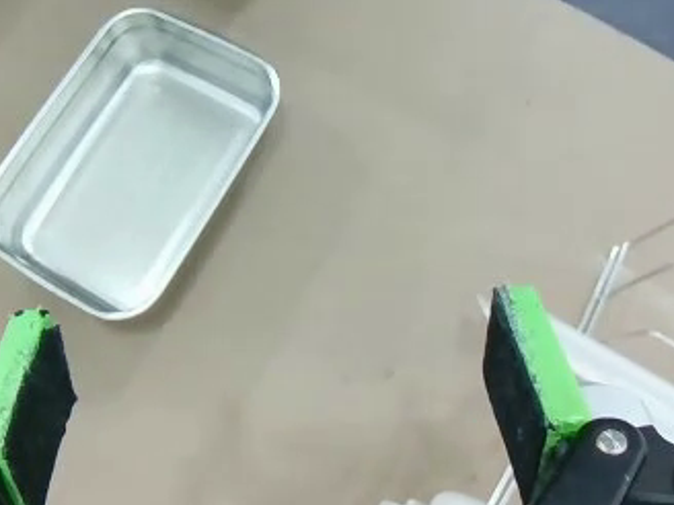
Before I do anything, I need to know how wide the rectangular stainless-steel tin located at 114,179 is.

128 mm

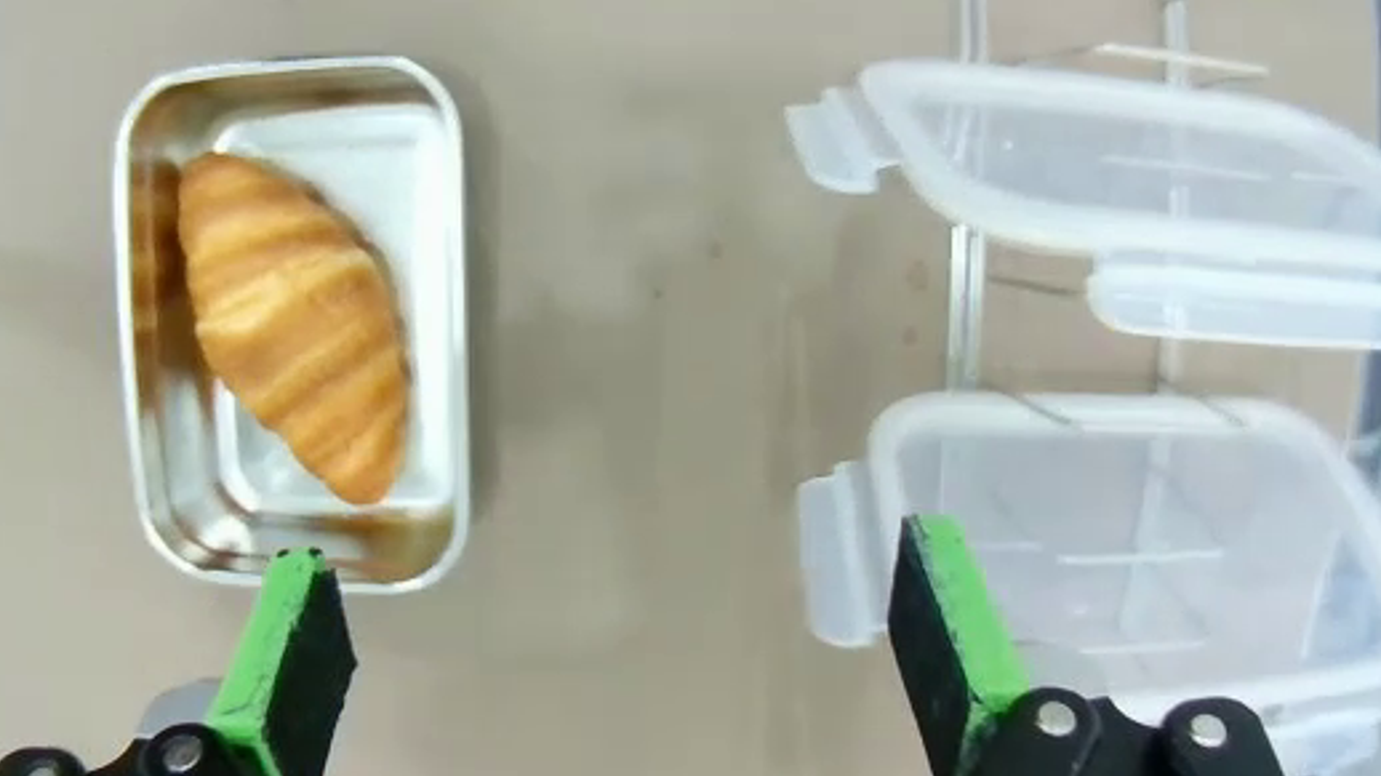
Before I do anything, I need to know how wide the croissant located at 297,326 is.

72 mm

